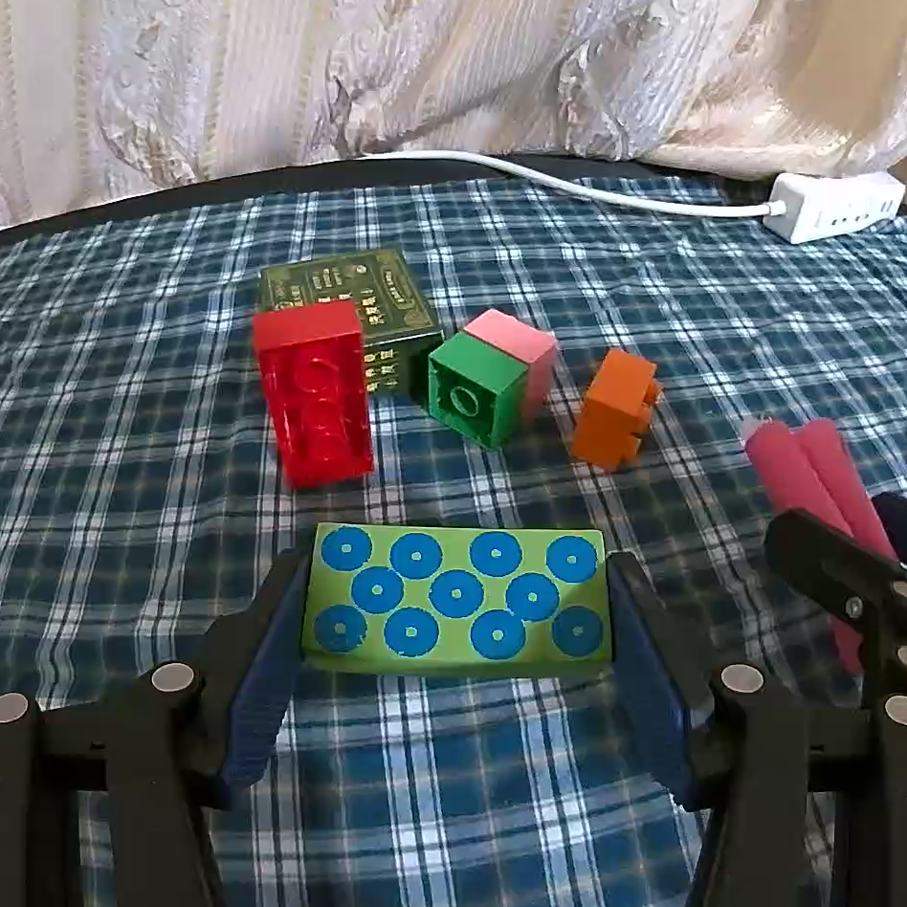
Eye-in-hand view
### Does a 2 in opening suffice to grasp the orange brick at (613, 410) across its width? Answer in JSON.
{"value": true}

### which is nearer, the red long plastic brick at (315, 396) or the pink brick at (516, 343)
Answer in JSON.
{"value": "red long plastic brick"}

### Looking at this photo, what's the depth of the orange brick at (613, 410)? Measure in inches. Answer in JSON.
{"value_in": 8}

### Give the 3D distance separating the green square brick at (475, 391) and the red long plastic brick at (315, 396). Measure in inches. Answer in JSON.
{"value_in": 2}

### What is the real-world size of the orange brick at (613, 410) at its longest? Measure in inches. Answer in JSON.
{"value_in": 2}

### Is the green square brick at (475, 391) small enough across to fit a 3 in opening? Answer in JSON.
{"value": true}

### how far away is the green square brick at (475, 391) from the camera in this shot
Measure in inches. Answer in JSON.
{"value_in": 8}

